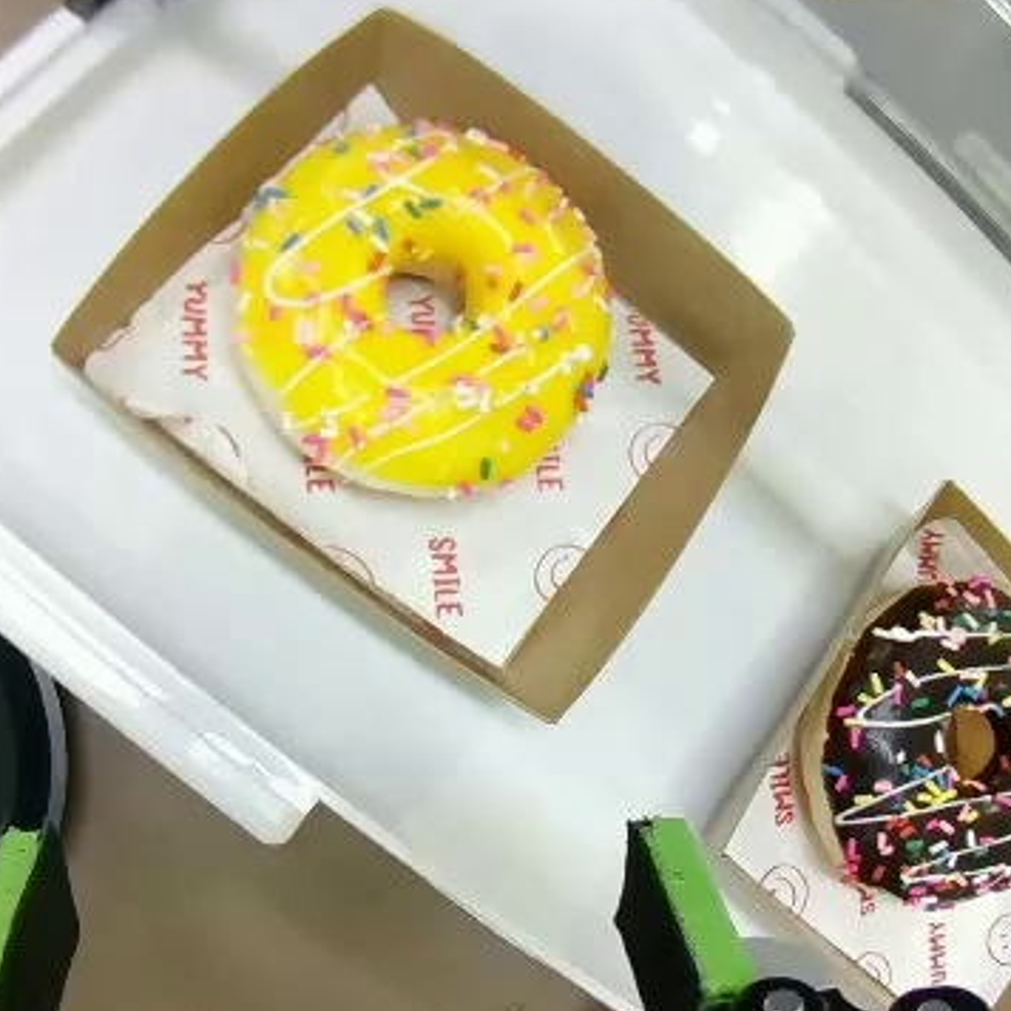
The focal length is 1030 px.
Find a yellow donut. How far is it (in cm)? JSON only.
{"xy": [401, 410], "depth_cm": 22.6}
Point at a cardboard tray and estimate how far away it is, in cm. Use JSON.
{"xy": [668, 274], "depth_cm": 26.4}
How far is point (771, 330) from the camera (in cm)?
25.8
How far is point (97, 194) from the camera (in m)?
0.251
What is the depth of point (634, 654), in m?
0.266
